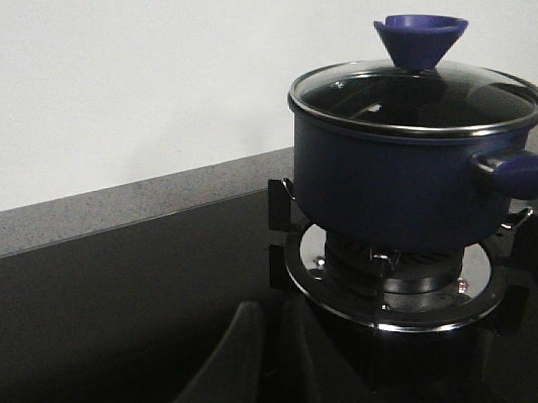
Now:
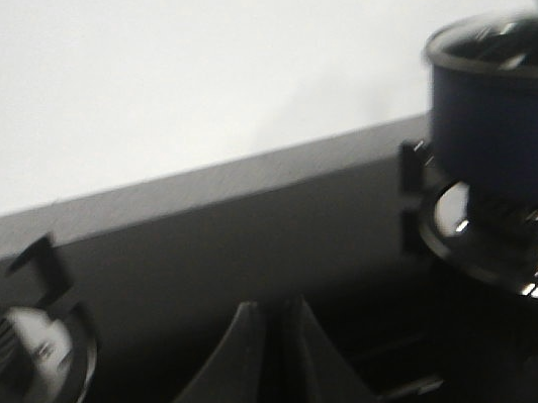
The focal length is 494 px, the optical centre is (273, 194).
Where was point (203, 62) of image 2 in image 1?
[72, 87]
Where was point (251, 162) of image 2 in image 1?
[123, 191]
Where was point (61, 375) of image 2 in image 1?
out of view
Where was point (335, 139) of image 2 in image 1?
[211, 170]
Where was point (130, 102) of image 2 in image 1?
out of view
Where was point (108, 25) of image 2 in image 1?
out of view
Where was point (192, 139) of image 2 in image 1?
[59, 166]
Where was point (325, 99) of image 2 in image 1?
[202, 129]
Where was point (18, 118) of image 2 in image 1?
out of view
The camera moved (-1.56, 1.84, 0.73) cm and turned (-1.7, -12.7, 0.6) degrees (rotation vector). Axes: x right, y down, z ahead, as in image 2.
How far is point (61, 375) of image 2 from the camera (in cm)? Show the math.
In image 1: out of view, so can't triangulate
Estimated depth ≈ 30.7 cm
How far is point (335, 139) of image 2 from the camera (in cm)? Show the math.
In image 1: (211, 170)
Lens distortion: small
With the camera's turn undone = (211, 170) rotated by (1.7, 12.7, -0.6) degrees = (321, 155)
Parallax in y = 155 − 139 = 16 px
Pixels from centre = 155 − 194 = -39 px
Depth = (focal length × move down − pixels from centre × move ahead) ÷ parallax = (494 × 1.84 − (-39) × 0.73) ÷ 16 = (908.96 − (-28.47)) ÷ 16 = 937.43 ÷ 16 = 58.6 cm
